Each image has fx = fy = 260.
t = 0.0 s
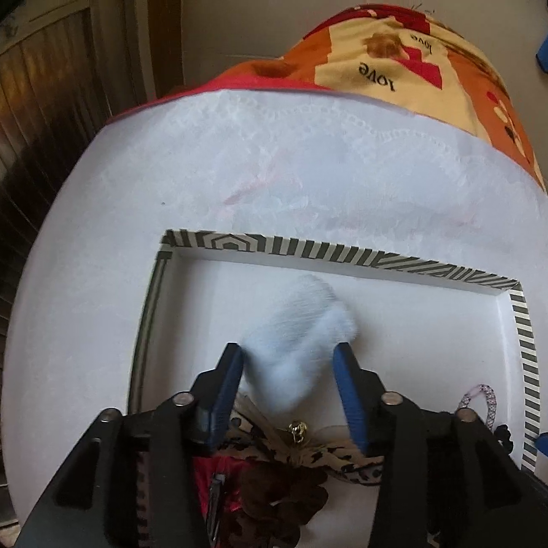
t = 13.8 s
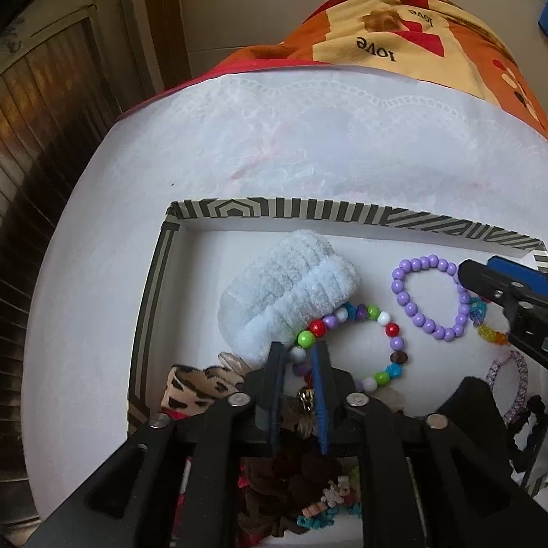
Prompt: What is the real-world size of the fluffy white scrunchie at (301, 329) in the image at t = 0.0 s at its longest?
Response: 74 millimetres

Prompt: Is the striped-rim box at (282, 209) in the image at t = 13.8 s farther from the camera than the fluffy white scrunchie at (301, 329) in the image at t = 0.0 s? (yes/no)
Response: yes

